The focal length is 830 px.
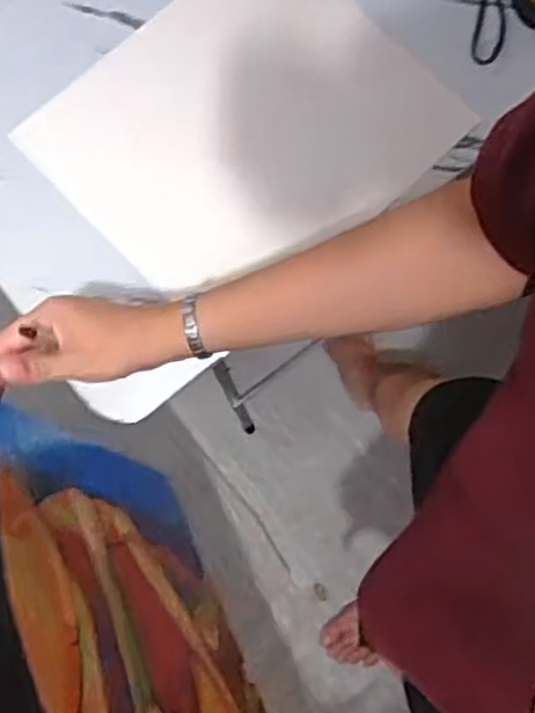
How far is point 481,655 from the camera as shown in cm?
52.0

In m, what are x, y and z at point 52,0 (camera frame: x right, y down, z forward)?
(-0.241, -0.400, 0.913)

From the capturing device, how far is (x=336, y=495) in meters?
1.467

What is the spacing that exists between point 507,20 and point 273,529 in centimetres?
87.5

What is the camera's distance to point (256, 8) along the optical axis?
952 millimetres

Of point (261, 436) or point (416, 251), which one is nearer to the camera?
point (416, 251)

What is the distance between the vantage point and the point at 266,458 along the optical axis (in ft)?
4.794

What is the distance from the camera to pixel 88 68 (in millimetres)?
921

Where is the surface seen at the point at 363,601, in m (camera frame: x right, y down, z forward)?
(0.071, 0.184, 0.634)

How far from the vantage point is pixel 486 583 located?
53.4 centimetres

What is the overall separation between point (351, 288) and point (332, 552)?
0.979 m

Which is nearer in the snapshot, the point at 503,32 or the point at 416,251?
the point at 416,251

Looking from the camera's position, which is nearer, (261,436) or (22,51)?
(22,51)

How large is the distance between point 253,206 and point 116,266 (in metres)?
0.163

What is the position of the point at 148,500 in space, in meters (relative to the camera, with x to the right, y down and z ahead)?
(-0.107, 0.129, 0.743)

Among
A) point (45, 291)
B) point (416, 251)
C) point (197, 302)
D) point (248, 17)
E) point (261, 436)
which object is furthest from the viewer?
point (261, 436)

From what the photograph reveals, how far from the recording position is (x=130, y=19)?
939 mm

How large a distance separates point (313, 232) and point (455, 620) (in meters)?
0.465

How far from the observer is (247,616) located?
1.380 m

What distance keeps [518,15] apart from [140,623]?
2.546 ft

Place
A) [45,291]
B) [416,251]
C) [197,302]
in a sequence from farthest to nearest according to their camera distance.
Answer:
[45,291], [197,302], [416,251]

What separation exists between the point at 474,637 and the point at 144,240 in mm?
521

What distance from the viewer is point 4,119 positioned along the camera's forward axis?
0.883 meters
